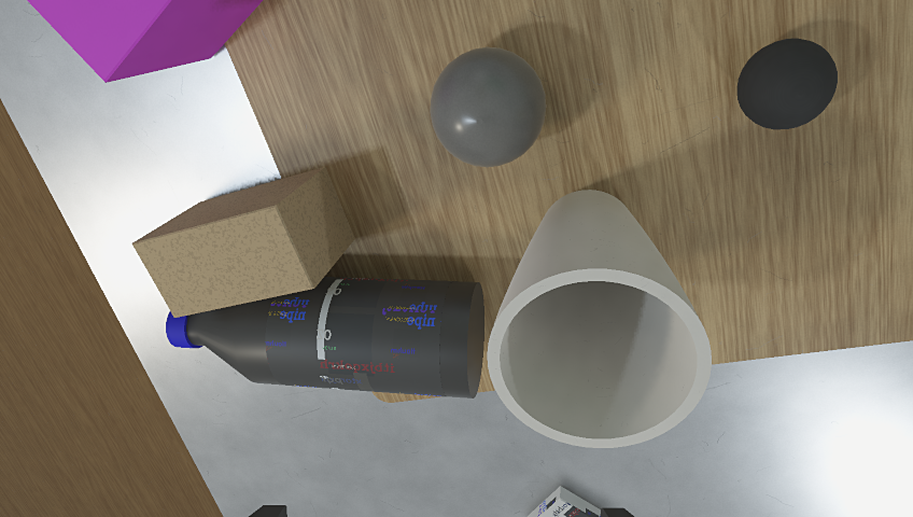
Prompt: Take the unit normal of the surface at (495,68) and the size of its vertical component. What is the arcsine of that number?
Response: 38°.

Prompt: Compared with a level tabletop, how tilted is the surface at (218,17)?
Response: 90°.

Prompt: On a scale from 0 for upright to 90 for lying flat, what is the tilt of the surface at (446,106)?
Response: 52°.

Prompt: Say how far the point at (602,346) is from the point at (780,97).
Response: 136 millimeters.

